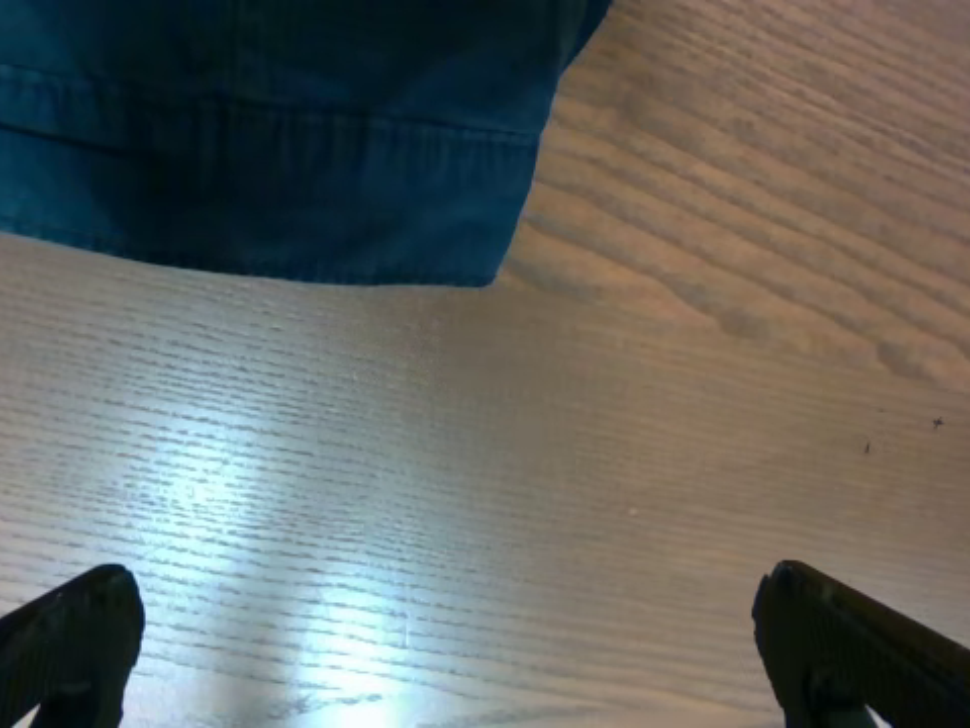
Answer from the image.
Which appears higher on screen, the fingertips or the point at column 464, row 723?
the fingertips
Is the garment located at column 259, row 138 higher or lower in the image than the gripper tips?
higher
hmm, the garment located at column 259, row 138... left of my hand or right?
left
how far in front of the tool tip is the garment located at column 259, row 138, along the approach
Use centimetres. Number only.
8.0
